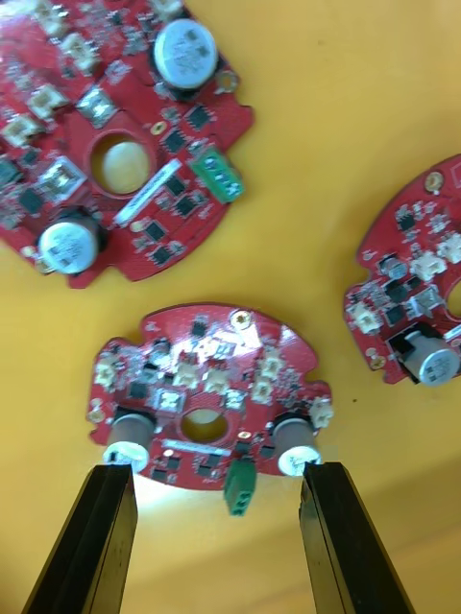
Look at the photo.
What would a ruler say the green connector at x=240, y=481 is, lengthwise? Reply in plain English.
At full length, the green connector at x=240, y=481 measures close to 0.9 in.

